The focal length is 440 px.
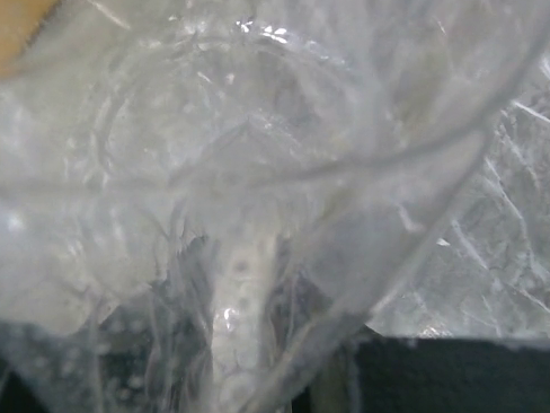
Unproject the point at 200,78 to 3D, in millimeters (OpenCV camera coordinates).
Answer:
(-45, -76, 261)

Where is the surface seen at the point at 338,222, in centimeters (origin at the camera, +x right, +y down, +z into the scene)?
(3.8, 1.0, 26.7)

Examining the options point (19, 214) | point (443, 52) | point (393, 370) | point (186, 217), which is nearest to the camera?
point (393, 370)

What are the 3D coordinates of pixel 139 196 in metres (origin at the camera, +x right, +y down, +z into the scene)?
(-0.083, -0.006, 0.267)

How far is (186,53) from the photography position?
263 millimetres

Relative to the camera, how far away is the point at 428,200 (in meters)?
0.26

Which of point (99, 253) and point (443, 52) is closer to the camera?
point (443, 52)

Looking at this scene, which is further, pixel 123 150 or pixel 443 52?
pixel 123 150

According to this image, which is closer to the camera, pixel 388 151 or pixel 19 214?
pixel 388 151

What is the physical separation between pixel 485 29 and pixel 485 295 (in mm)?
138

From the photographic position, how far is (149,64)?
0.878 ft

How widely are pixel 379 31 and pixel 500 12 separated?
63mm

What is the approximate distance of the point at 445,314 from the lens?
22.7 centimetres

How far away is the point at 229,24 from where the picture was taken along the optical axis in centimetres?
26.0

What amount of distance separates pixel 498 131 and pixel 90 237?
9.46 inches

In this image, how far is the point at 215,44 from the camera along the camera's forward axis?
0.854 feet

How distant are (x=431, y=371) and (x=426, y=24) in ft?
0.78

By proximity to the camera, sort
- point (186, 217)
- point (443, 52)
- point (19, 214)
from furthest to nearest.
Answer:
point (19, 214) → point (186, 217) → point (443, 52)

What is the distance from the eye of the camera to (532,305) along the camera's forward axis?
8.67 inches

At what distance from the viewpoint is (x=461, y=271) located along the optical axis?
227 millimetres

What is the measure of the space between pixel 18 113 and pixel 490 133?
288 mm

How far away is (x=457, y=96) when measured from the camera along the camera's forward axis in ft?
0.77

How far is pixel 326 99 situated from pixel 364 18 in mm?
50
